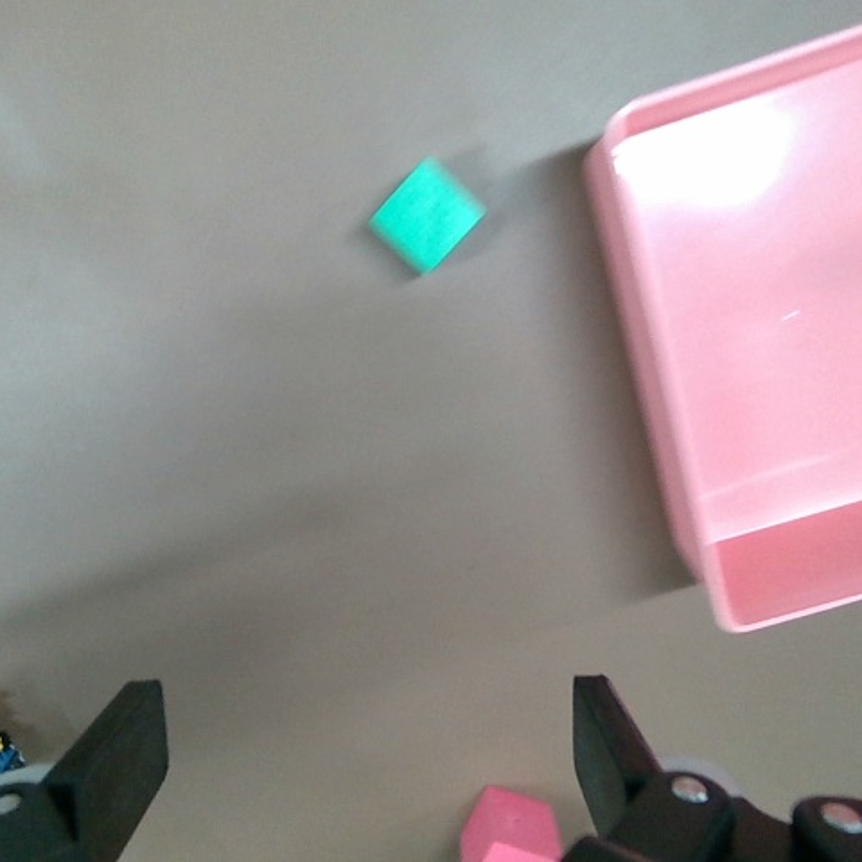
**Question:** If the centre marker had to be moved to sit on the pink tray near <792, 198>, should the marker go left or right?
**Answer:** Right.

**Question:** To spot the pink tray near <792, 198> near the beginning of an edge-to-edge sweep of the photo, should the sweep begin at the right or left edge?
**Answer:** Right.

